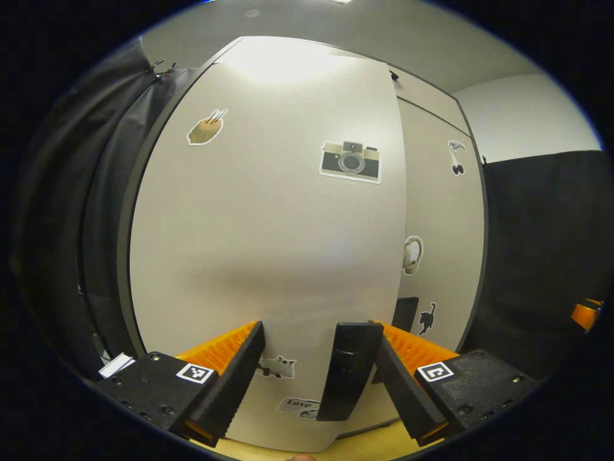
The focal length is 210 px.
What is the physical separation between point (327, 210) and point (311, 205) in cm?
1.3

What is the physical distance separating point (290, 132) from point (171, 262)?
0.157 m

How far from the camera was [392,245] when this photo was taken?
5.83 inches

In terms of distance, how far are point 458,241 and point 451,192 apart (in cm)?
8.5

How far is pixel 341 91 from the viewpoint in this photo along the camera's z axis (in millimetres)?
166

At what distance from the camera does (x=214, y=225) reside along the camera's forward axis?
0.473 ft

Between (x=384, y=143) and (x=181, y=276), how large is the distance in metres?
0.214

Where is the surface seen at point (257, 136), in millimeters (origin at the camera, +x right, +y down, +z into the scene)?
(-43, -92, 155)

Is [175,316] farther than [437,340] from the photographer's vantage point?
No

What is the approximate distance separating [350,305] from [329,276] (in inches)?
1.21

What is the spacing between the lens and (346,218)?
0.149 m

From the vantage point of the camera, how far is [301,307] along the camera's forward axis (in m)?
0.140

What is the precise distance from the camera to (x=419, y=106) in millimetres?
256

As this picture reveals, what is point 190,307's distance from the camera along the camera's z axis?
0.444 ft

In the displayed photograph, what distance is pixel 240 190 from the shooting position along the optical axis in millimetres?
148

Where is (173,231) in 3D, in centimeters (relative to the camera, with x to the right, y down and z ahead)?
(-10.9, 0.0, 14.1)

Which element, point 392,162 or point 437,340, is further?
point 437,340

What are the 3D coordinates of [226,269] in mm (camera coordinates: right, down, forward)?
(-60, 33, 141)

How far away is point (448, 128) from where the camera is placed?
0.862 ft

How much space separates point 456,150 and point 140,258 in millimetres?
470
